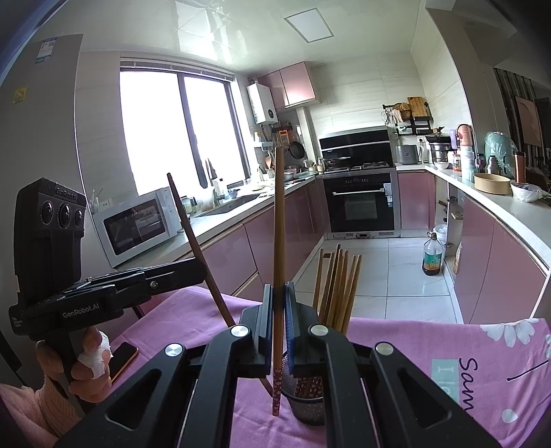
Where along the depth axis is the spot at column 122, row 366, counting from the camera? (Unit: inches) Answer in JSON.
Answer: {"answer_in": 12.1}
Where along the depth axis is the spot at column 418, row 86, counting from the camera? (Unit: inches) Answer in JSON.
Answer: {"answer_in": 64.5}
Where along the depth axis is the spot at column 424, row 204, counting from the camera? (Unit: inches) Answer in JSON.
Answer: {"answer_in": 71.3}
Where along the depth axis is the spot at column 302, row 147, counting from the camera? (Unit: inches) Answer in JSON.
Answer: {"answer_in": 105.9}
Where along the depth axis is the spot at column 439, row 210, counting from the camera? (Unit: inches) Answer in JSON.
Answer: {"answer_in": 58.9}
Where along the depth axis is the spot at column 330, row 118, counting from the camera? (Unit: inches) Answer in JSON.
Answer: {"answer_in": 93.8}
